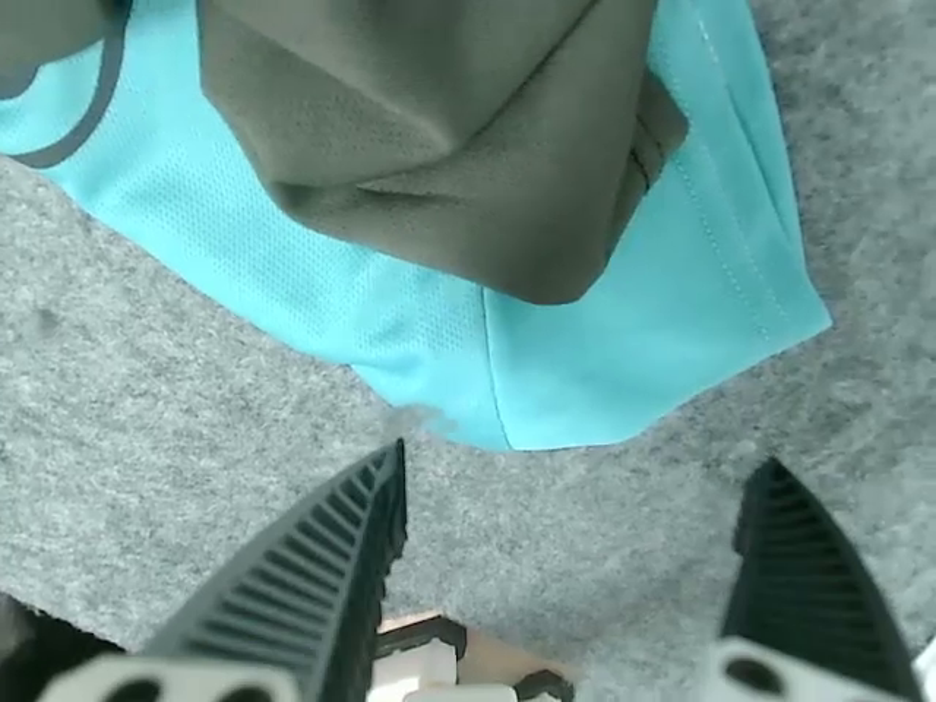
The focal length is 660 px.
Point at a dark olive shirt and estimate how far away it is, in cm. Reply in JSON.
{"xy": [440, 132], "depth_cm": 11.4}
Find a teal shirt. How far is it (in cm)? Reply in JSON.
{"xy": [658, 293], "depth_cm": 18.1}
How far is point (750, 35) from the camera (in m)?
0.153
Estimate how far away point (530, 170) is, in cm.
12.9
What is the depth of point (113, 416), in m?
0.199
